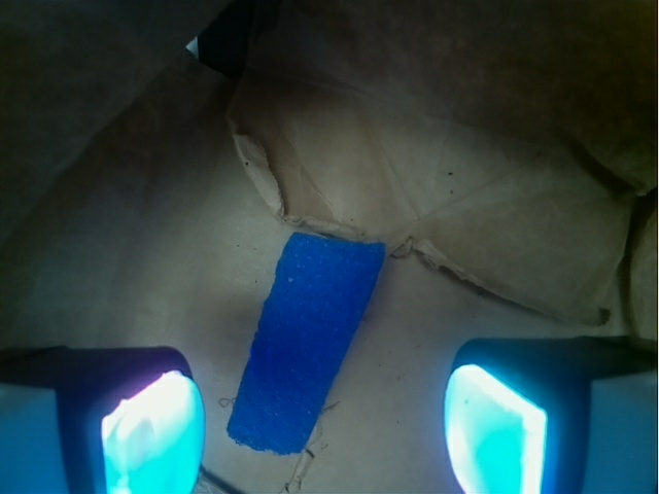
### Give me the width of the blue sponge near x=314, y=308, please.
0.027 m.

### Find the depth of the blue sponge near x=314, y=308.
0.099 m.

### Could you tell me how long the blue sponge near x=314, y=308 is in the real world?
0.067 m.

